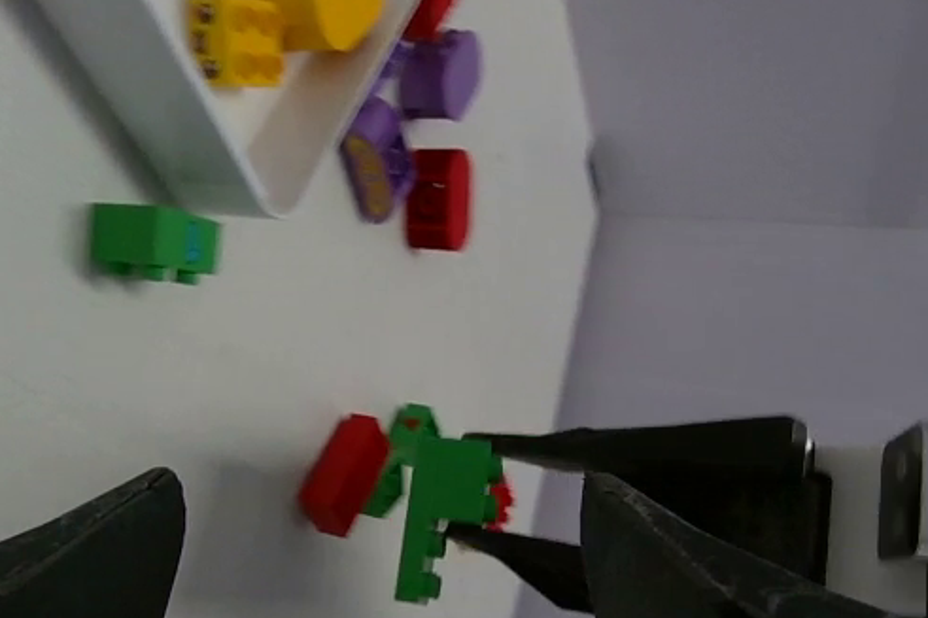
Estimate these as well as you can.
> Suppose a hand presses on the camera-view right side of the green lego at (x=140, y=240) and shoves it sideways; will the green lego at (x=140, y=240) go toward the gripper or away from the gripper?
away from the gripper
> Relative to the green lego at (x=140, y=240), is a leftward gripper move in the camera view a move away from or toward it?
toward
